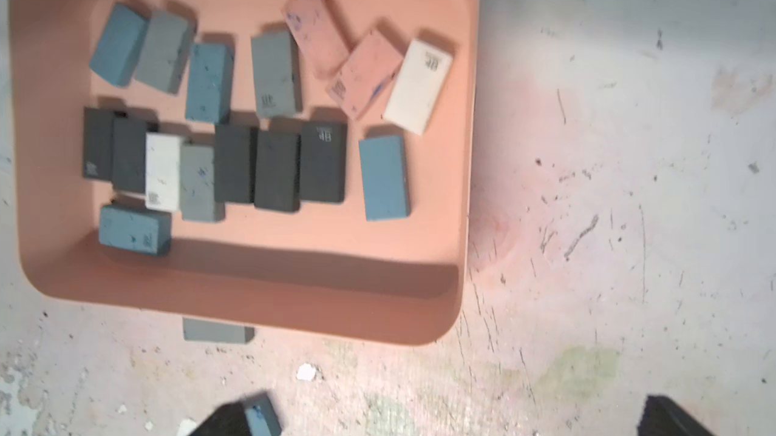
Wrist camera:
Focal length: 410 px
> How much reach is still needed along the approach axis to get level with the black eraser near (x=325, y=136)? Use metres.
0.161m
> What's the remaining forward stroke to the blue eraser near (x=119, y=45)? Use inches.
8.1in
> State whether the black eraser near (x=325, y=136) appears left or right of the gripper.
left
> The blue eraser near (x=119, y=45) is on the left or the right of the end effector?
left
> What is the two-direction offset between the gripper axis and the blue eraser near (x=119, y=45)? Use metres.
left by 0.202m; up by 0.044m
